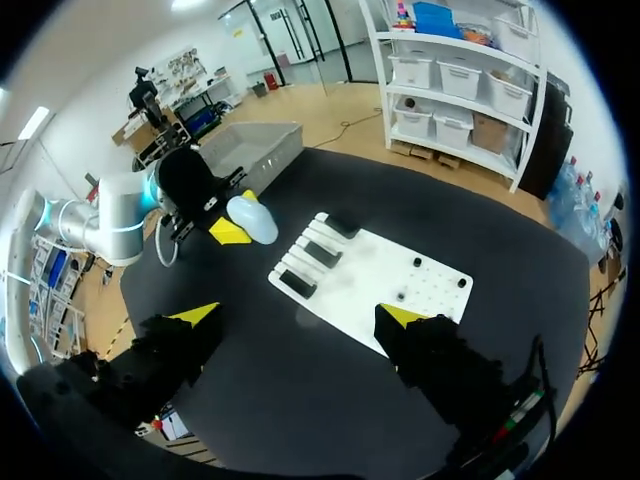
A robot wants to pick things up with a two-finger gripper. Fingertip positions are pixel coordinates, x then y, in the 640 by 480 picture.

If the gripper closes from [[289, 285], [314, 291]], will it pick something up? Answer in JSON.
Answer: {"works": false, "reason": "too_narrow"}

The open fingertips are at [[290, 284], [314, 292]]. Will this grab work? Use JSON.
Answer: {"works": false, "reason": "too_narrow"}

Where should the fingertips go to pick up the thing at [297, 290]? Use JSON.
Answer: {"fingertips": [[293, 299], [309, 277]]}

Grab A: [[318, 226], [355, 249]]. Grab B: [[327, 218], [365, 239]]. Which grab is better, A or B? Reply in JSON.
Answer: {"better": "B", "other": "slips"}

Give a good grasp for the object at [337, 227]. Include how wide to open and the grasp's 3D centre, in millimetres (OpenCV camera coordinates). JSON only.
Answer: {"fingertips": [[329, 243], [351, 217]], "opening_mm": 61, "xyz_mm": [55, -6, 352]}

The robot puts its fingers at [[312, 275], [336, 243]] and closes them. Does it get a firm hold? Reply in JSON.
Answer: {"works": true}

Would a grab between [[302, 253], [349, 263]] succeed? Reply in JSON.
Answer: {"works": true}

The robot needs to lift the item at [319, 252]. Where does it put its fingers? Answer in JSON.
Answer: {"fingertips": [[317, 269], [331, 248]]}

